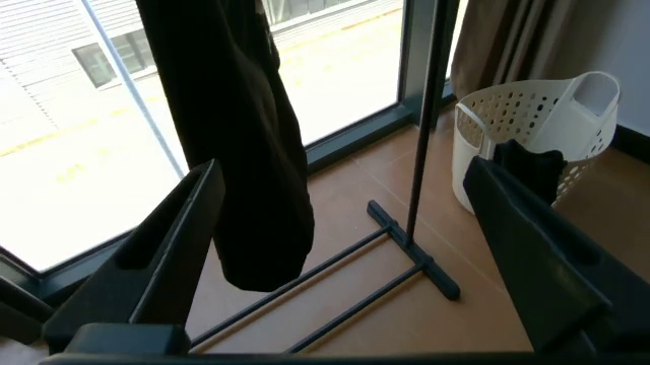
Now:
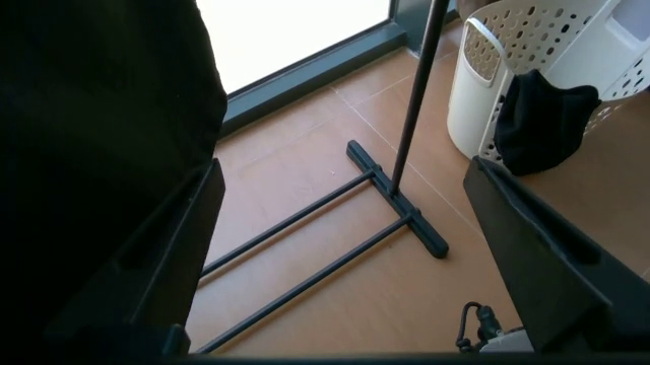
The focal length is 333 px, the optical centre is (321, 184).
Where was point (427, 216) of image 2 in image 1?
[439, 263]
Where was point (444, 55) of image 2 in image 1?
[445, 130]
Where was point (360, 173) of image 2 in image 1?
[379, 228]
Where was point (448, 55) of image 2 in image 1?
[448, 130]
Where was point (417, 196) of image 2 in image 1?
[430, 246]
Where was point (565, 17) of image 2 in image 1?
[538, 99]
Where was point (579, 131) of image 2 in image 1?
[554, 185]
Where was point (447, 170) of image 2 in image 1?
[454, 224]
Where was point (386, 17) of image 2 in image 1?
[395, 101]
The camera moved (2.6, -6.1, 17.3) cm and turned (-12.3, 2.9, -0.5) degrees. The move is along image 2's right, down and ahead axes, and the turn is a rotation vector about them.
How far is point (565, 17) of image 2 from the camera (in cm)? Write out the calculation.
Match in image 1: (538, 99)
Lens distortion: small
Corrected for the turn = (538, 99) rotated by (12.3, -2.9, 0.5) degrees = (532, 23)
Parallax in x = 532 − 565 = -33 px
Pixels from centre = 532 − 321 = 211 px
Depth = (focal length × move right − pixels from centre × move ahead) / parallax = (333 × 2.6 − 211 × 17.3) / (-33) = (865.8 − 3650.3) / (-33) = -2784.5 / (-33) = 84.4 cm
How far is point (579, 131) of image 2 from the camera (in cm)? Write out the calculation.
Match in image 1: (554, 185)
Lens distortion: small
Corrected for the turn = (554, 185) rotated by (12.3, -2.9, 0.5) degrees = (535, 116)
Parallax in x = 535 − 579 = -44 px
Pixels from centre = 535 − 321 = 214 px
Depth = (focal length × move right − pixels from centre × move ahead) / parallax = (333 × 2.6 − 214 × 17.3) / (-44) = (865.8 − 3702.2) / (-44) = -2836.4 / (-44) = 64.5 cm
